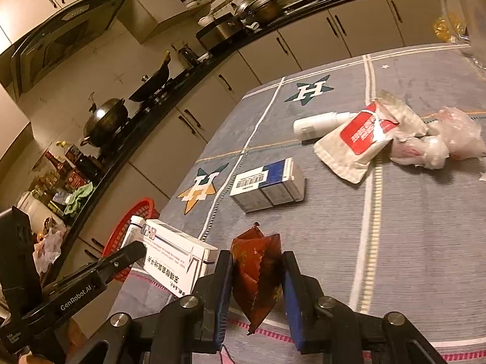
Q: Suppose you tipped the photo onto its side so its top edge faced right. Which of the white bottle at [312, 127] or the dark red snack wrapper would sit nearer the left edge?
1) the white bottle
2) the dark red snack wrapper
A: 2) the dark red snack wrapper
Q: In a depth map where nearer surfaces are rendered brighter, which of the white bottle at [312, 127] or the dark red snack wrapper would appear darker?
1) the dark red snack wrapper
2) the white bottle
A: 2) the white bottle
